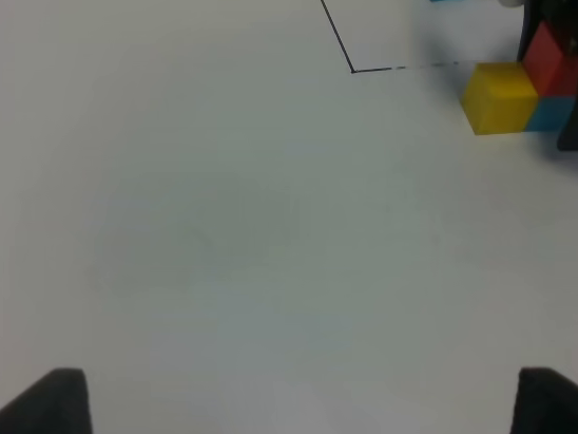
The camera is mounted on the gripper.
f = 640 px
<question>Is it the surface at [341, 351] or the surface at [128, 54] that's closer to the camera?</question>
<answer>The surface at [341, 351].</answer>
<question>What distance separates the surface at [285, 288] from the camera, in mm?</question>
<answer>407 mm.</answer>
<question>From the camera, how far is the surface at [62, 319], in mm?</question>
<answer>383 mm.</answer>
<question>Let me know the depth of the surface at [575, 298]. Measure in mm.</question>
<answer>420 mm.</answer>
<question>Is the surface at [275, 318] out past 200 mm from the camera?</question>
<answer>Yes.</answer>
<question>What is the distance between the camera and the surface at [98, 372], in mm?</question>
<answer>364 mm.</answer>
